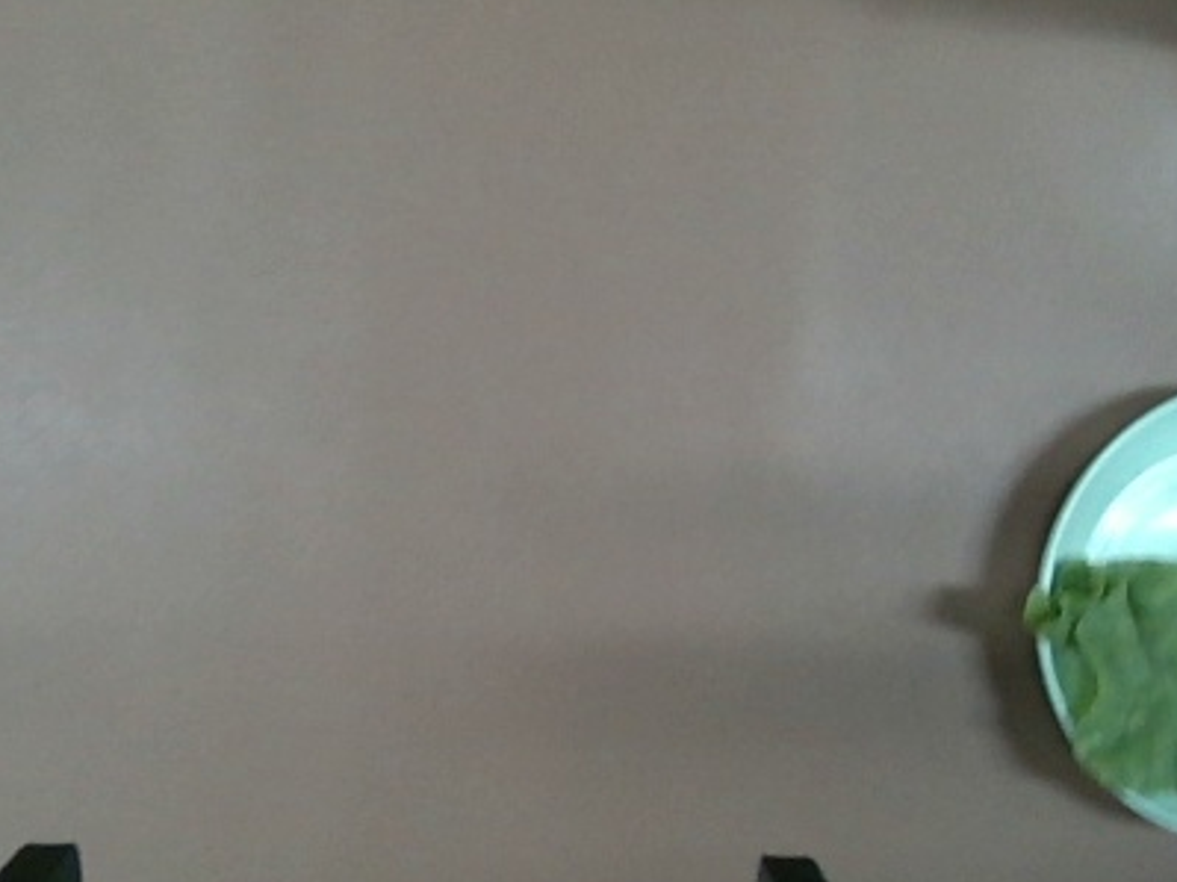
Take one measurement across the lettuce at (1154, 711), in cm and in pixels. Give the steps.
Actual span ≈ 10.2 cm
Edge pixels: (1154, 561), (1154, 797)
Span in pixels = 797 - 561 = 236 px
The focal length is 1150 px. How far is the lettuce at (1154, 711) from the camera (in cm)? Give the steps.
Depth = focal length × actual span / span in pixels = 1150 × 10.2 / 236 = 49.7 cm
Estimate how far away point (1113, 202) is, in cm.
50.2
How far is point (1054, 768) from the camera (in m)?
0.50
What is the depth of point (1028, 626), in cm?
50.3
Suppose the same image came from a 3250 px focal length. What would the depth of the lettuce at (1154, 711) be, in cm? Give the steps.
Depth = focal length × actual span / span in pixels = 3250 × 10.2 / 236 = 140.5 cm
